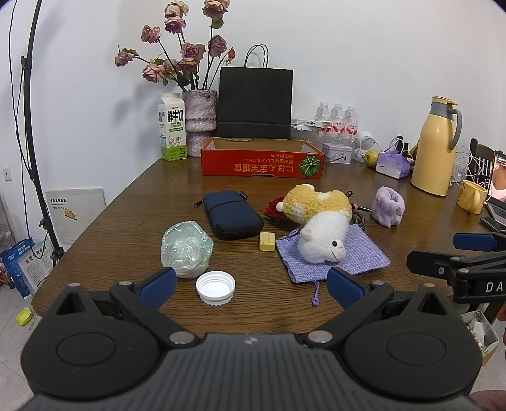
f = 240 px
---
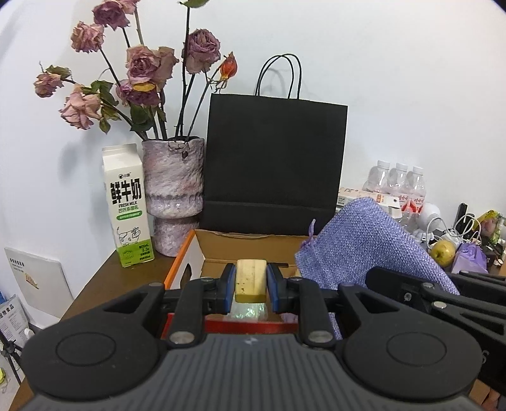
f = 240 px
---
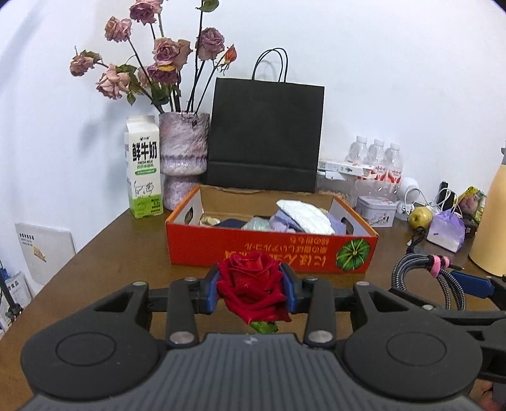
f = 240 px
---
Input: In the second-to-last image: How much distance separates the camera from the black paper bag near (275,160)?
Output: 419 millimetres
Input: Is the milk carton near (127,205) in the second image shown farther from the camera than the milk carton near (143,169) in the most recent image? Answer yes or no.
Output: no
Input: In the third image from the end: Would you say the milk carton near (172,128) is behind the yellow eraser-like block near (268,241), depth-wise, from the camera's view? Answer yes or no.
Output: yes
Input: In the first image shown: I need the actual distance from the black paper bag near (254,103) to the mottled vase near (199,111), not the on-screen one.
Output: 191 millimetres
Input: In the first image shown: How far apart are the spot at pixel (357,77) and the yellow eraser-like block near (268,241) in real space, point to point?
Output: 890 millimetres
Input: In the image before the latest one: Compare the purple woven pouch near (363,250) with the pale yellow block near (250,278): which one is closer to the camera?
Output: the pale yellow block
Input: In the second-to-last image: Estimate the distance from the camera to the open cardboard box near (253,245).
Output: 457 millimetres
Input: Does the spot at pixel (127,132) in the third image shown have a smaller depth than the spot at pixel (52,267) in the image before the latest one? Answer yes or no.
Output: yes
